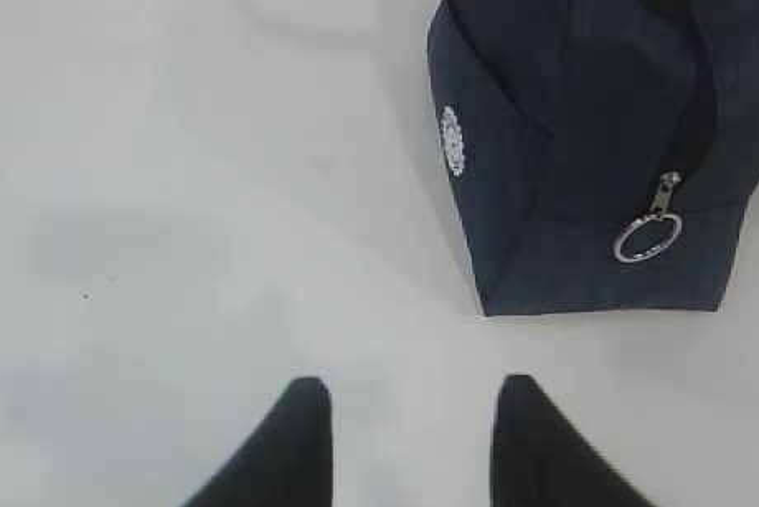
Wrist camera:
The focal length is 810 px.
Prompt: Along the approach direction, how far must the gripper still advance to reach the white round emblem (cm)? Number only.
Response: 29.7

Prompt: The white round emblem: left or right of the hand?
Response: right

Prompt: Along the gripper's pointing direction, would the bag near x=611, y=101 lie beyond a 41 centimeters advance? Write 1 for yes and 0 for no.
Response: 0

Prompt: Compared with the jaws, is the bag on the left or the right?
Response: right

Prompt: What vertical jog, in the gripper frame, puts the fingertips in line with the bag (cm)? Number only. Count up as positive.
Response: +0.3

